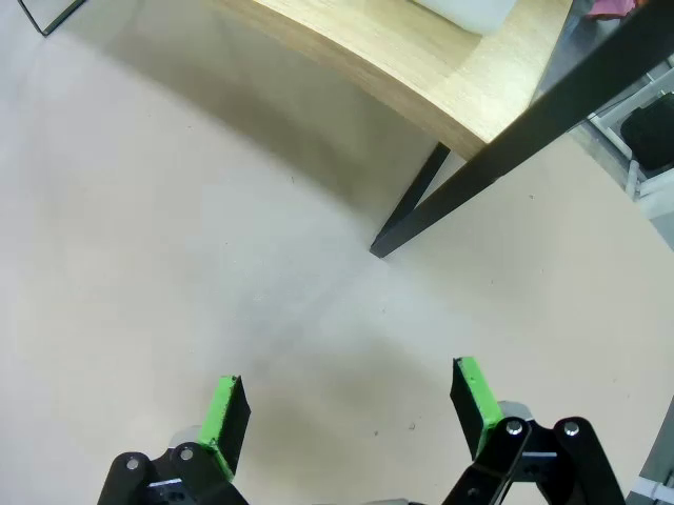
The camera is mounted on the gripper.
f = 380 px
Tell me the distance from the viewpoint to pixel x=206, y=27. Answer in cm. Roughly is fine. Estimated at 28 cm.
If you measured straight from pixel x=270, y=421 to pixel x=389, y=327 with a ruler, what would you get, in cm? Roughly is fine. roughly 10 cm
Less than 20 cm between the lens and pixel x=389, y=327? no
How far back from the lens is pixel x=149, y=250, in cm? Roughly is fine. I'd say 25 cm.
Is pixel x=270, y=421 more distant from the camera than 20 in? no
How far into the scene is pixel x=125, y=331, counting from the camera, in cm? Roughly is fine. Estimated at 24 cm.
